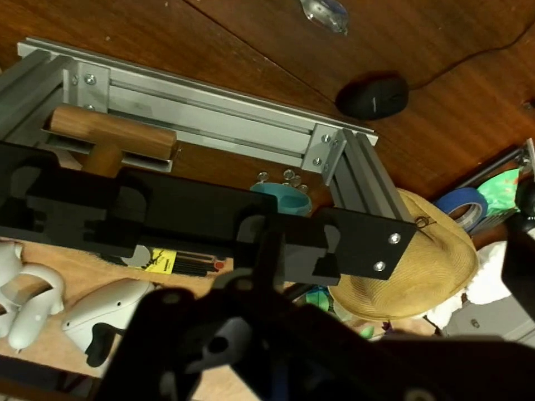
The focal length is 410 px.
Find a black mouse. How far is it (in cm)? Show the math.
Pixel: (372, 98)
Opposite edges: (336, 105), (408, 92)
Apparent span = √((408 − 336)² + (105 − 92)²) = 73 px
Actual span ≈ 10.8 cm
Distance from the camera = focal length × actual span ÷ apparent span = 410 × 10.8 ÷ 73 = 60.7 cm
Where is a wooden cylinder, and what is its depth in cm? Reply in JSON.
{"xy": [95, 127], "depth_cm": 41.5}
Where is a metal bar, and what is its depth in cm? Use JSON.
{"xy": [387, 187], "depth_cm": 48.5}
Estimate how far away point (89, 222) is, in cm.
30.9
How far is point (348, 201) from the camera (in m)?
0.518
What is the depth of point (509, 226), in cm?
82.3
